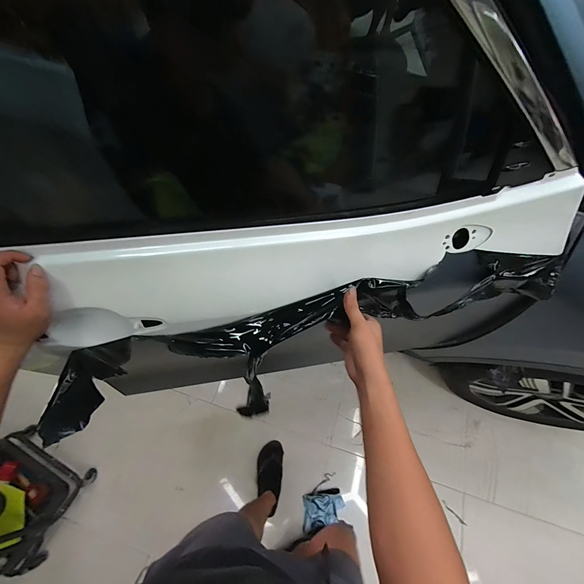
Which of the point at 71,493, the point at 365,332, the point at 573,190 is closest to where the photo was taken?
the point at 365,332

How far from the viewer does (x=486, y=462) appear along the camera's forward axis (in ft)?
4.294

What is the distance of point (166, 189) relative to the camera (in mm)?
914

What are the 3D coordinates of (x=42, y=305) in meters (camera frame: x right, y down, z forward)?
(-0.338, 0.018, 0.387)

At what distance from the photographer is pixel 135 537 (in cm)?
122.1

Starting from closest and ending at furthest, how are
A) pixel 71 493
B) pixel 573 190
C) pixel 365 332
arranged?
pixel 365 332
pixel 573 190
pixel 71 493

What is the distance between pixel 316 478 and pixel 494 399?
0.875 meters

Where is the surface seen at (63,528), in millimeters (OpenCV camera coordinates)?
(-965, 997, 1207)

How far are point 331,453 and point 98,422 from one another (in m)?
1.099

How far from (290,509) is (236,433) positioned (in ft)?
1.309

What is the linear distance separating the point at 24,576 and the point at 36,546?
10.4 cm

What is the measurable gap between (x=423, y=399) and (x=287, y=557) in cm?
110.0

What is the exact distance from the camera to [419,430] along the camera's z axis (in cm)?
141.5

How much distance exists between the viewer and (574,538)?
4.188 feet

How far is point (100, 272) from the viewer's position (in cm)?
40.1

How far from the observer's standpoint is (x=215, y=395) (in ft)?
4.790

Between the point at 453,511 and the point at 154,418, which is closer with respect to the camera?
the point at 453,511

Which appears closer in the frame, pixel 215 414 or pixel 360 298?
pixel 360 298

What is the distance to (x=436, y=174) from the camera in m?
2.348

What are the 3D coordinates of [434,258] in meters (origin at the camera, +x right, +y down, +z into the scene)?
(0.256, -0.060, 0.513)

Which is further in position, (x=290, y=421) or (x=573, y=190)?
(x=290, y=421)

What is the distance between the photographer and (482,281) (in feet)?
1.789

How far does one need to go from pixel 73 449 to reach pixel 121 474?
0.244 m
